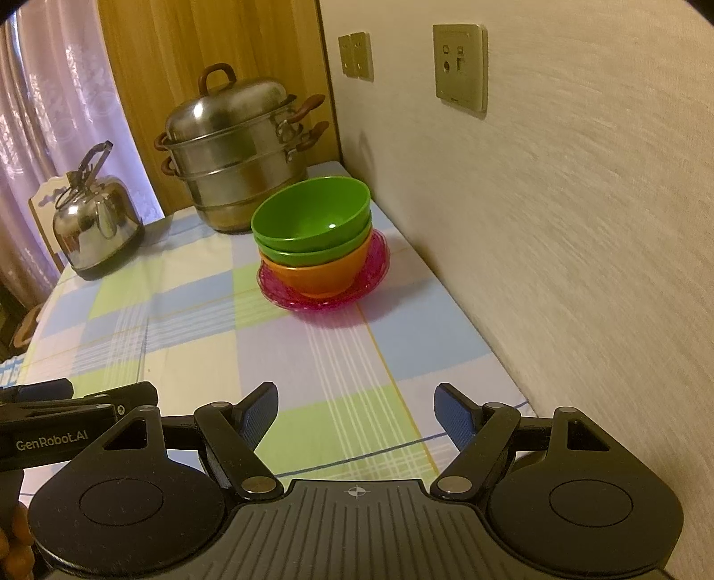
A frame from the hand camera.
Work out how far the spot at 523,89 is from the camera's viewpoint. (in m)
about 0.197 m

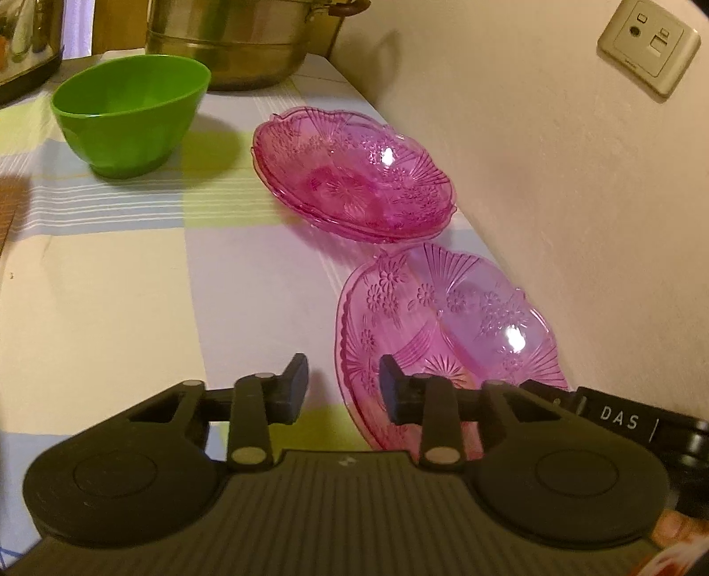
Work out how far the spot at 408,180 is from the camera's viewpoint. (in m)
about 0.312 m

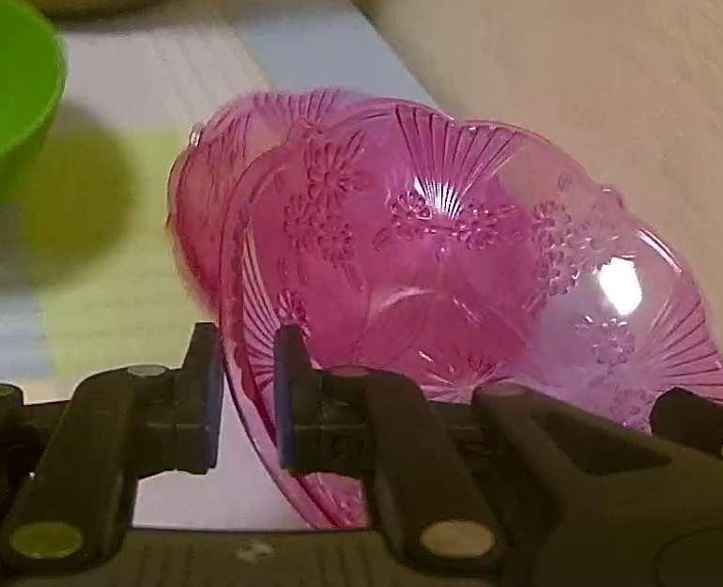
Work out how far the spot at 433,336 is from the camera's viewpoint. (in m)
about 0.242 m

